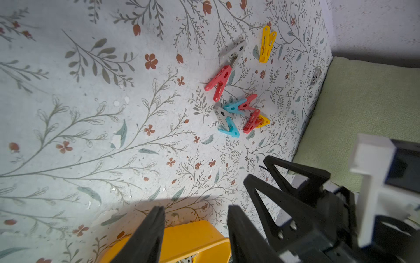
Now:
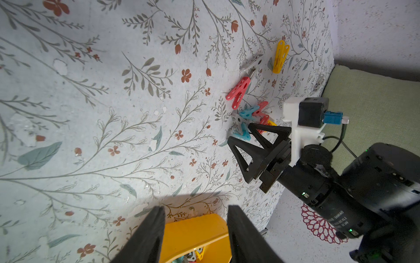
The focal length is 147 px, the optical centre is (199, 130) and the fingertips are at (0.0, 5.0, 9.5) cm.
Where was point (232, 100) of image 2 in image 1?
[212, 91]
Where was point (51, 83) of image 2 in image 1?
out of view
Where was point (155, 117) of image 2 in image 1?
[116, 109]
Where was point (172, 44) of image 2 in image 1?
[129, 24]
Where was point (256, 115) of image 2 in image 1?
[244, 109]
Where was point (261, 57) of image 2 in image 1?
[242, 43]
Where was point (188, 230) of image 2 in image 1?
[173, 238]
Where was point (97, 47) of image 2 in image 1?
[26, 22]
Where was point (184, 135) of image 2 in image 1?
[155, 130]
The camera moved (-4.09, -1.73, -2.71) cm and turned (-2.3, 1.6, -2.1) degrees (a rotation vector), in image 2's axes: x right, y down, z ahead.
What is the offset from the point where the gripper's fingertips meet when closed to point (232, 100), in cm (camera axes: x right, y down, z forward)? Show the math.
Match in image 1: (212, 91)
Lens distortion: small
Corrected for the turn = (212, 91) rotated by (2.3, -1.6, 2.1) degrees = (210, 85)
Disparity in x = 210 - 232 = -22 px
Pixels from centre = 210 - 199 = 11 px
Depth = (focal length × move right - pixels from centre × move ahead) / disparity = (147 × (-4.09) - 11 × (-2.71)) / (-22) = (-601.23 - (-29.81)) / (-22) = -571.42 / (-22) = 26.0 cm
Right of the camera ≈ 5.7 cm
Down from the camera ≈ -5.0 cm
Offset = (right, down, depth) - fingertips = (5.7, -5.0, 26.0) - (0.0, 5.0, 9.5) = (5.7, -10.0, 16.5) cm
Would closing now pinch that exact spot? no
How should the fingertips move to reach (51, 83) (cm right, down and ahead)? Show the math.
Match in image 1: out of view, so can't triangulate
Depth by eye ≈ 12.3 cm
Right of the camera ≈ -12.4 cm
Down from the camera ≈ -3.7 cm
Offset = (right, down, depth) - fingertips = (-12.4, -3.7, 12.3) - (0.0, 5.0, 9.5) = (-12.4, -8.7, 2.8) cm
Would closing now pinch that exact spot? no
